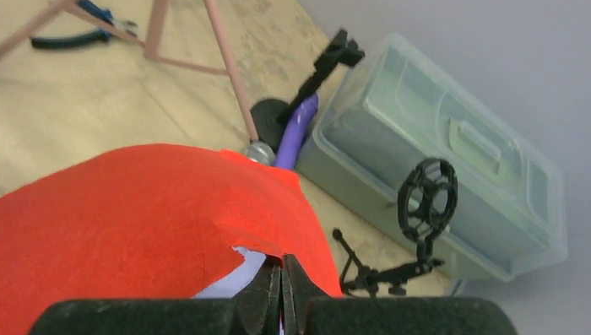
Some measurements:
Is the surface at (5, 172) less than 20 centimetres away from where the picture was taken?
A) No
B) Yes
A
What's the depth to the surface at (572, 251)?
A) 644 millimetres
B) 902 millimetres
A
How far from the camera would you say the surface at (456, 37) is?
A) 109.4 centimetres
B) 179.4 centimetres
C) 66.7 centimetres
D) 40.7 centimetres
C
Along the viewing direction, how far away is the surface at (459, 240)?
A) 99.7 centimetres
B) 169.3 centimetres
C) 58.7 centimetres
C
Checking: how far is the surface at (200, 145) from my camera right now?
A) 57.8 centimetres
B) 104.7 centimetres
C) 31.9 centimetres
A
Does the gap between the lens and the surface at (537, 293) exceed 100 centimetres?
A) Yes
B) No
B
